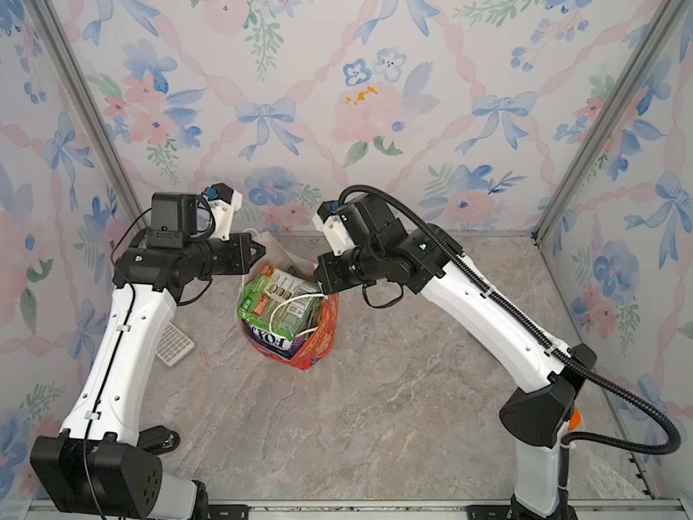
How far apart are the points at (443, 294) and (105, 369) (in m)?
0.396
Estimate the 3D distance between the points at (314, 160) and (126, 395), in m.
0.799
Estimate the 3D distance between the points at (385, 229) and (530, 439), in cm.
32.8
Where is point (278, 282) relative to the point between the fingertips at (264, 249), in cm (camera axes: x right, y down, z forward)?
2.3, 6.0, 3.6
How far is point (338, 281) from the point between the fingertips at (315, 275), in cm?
10.3
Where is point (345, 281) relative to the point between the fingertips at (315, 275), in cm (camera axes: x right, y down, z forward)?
5.0, 1.0, -9.4
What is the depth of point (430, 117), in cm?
98.9
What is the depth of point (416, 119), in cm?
99.5
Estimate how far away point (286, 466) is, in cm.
82.5
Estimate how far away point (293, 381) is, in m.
0.942
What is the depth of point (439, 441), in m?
0.860
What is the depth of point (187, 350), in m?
0.978
